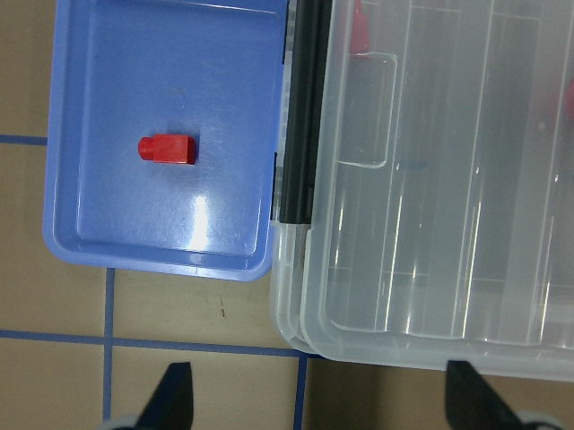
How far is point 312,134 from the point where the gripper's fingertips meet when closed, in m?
0.198

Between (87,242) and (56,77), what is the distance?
19.1 cm

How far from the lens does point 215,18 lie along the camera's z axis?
1.564 ft

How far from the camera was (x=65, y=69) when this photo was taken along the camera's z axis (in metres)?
0.463

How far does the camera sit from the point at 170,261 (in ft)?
1.591

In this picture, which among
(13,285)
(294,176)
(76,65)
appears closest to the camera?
(294,176)

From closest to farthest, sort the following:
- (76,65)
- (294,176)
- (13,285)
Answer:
(294,176) < (76,65) < (13,285)

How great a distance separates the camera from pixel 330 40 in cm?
31.6

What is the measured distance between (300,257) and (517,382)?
1.242 ft

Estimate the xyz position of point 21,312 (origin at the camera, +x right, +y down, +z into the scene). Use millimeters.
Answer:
(-332, 120, 508)

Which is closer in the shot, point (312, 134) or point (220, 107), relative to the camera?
point (312, 134)

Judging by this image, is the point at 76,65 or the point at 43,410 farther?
the point at 43,410

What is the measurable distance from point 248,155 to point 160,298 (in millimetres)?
205

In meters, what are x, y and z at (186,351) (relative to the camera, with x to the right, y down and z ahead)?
(-0.129, 0.170, 0.513)

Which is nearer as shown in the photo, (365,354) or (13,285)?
(365,354)

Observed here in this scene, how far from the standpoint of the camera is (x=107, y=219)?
497 millimetres

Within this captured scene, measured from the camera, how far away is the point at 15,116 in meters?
0.489

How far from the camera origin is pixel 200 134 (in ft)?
1.605

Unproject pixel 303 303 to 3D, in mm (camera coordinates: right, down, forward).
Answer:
(10, 71, 331)

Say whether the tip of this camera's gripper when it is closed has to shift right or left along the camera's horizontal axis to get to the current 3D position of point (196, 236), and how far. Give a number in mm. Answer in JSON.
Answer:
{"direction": "left", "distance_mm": 125}

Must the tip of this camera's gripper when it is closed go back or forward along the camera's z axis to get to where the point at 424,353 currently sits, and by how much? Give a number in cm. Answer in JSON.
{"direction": "forward", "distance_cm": 17.3}

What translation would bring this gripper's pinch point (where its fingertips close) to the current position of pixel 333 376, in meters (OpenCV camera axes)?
(0.041, 0.143, 0.355)

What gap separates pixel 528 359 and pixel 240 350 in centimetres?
31.4

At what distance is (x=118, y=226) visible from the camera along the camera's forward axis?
0.498m

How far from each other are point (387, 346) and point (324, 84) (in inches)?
8.37

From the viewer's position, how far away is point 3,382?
51.6cm

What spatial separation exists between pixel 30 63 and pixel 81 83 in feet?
0.226
